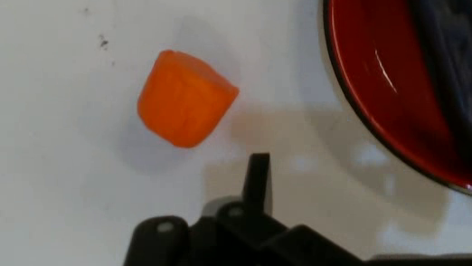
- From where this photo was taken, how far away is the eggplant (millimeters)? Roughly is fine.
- approx. 341 millimeters
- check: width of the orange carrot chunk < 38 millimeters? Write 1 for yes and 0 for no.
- 0
